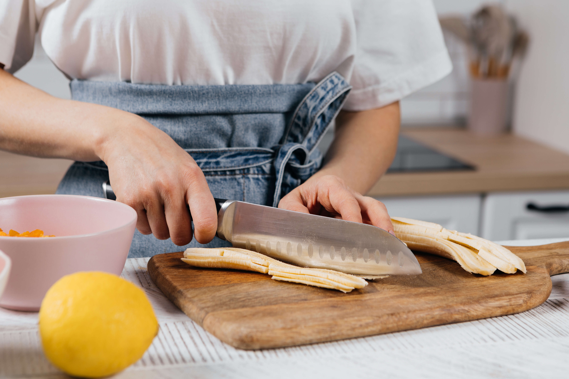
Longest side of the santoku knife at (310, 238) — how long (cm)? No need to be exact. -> 31cm
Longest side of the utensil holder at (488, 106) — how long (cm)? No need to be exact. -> 13cm
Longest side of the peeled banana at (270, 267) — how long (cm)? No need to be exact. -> 17cm
